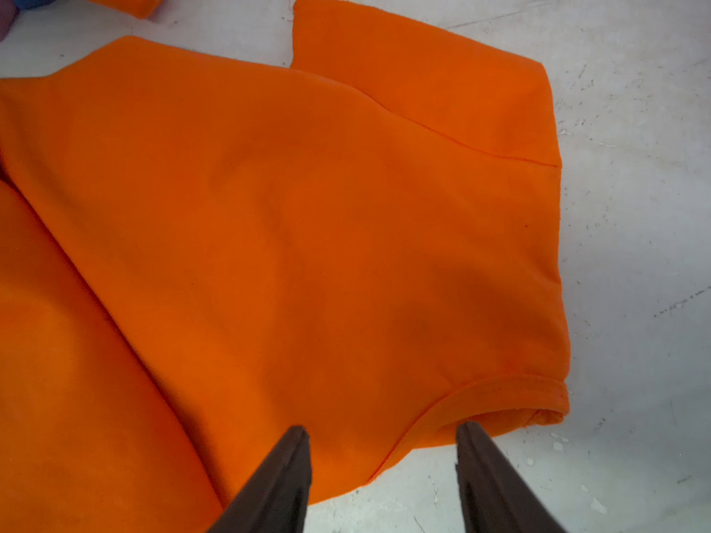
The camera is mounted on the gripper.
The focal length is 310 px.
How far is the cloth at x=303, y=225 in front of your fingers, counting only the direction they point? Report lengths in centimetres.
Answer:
8.4 cm.
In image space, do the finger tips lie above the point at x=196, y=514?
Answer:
Yes.
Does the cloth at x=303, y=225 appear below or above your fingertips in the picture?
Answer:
Above.
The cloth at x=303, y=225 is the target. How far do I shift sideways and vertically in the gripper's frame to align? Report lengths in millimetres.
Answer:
41 mm to the left, then 36 mm up.
